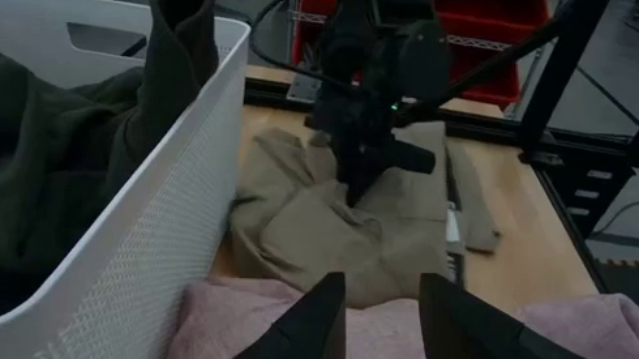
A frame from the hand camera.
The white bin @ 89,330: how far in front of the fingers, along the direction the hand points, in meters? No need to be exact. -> 0.06 m
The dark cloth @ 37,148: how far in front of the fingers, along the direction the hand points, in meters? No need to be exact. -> 0.18 m
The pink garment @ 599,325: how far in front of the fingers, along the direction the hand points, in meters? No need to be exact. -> 0.15 m
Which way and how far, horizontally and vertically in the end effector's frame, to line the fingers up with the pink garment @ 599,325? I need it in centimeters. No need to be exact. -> Right by 16 cm; down by 11 cm
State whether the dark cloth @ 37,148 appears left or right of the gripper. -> Left
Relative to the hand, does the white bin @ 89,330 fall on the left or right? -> Left
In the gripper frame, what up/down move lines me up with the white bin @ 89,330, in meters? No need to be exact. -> Down by 0.06 m
